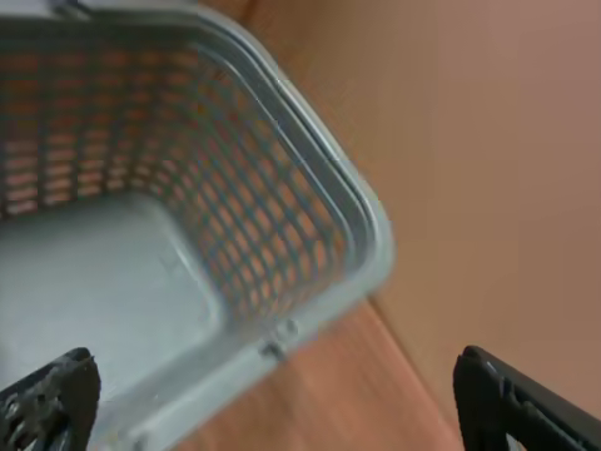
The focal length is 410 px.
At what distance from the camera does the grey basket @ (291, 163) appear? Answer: The grey basket @ (291, 163) is at a depth of 343 millimetres.
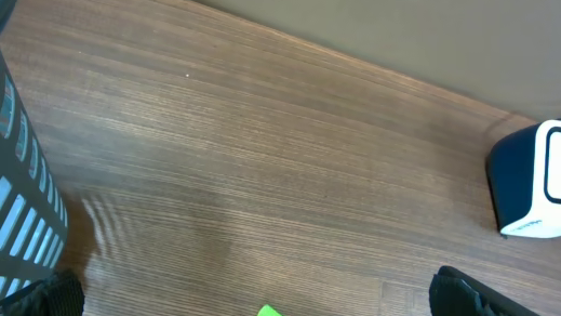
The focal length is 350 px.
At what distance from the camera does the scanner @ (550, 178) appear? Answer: The scanner @ (550, 178) is at a depth of 391 millimetres.
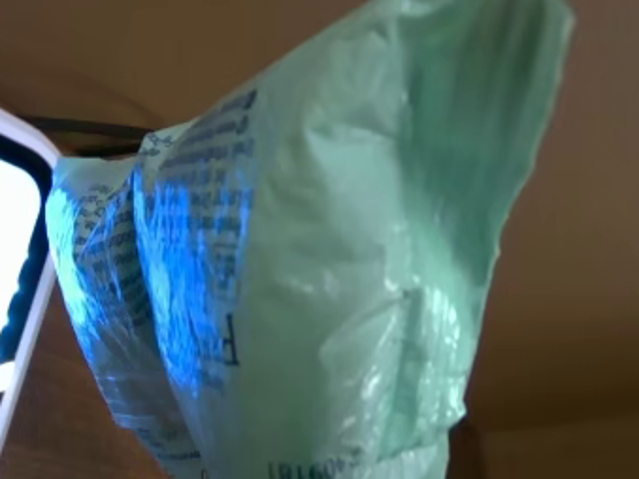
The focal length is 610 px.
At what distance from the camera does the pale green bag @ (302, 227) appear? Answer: The pale green bag @ (302, 227) is at a depth of 59 millimetres.
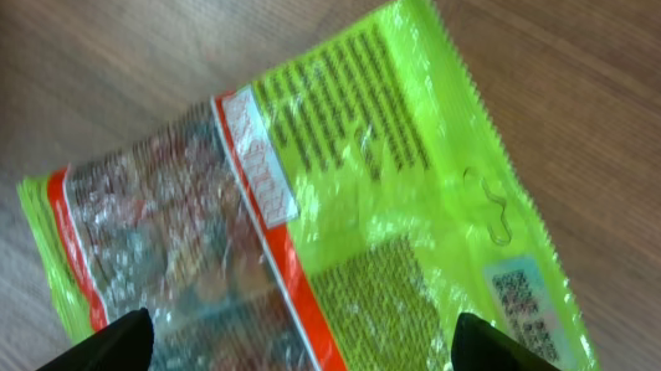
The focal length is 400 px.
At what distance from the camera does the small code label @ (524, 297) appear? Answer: The small code label @ (524, 297) is at a depth of 149 millimetres.
